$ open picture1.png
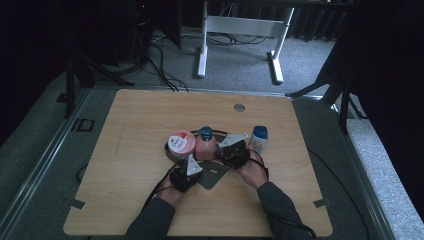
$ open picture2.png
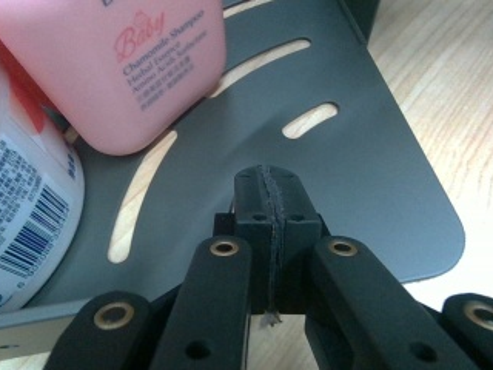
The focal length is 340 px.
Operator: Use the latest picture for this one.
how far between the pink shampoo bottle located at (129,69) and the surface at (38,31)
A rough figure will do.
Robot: 26 mm.
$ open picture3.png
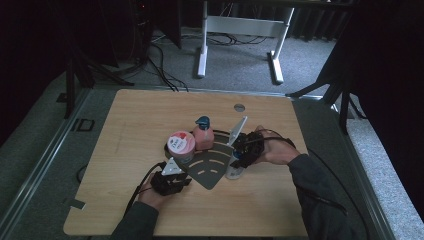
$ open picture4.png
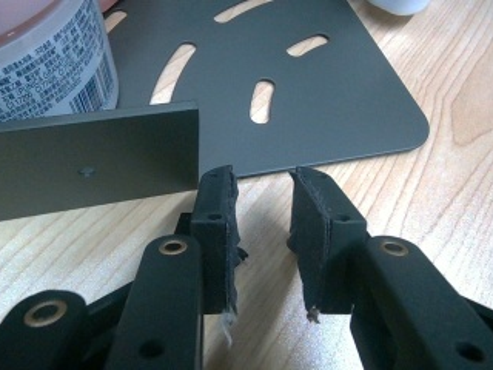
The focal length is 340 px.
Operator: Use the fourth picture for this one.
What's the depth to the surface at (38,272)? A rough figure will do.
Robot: 97 mm.
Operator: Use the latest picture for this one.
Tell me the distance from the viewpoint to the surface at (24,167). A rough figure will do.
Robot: 85 mm.
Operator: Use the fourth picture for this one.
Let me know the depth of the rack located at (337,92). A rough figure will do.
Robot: 148 mm.
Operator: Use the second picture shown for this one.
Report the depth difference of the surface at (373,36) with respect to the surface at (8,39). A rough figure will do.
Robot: 78 mm.
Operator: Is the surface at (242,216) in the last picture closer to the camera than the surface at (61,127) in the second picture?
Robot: Yep.
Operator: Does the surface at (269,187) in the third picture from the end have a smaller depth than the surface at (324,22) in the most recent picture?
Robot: Yep.
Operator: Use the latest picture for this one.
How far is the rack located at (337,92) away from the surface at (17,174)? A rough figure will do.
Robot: 124 mm.
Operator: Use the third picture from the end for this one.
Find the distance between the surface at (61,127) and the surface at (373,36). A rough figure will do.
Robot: 147 mm.
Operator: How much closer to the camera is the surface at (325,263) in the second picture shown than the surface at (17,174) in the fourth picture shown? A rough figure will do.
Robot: 23 mm.
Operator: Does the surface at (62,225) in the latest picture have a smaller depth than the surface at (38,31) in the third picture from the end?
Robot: Nope.
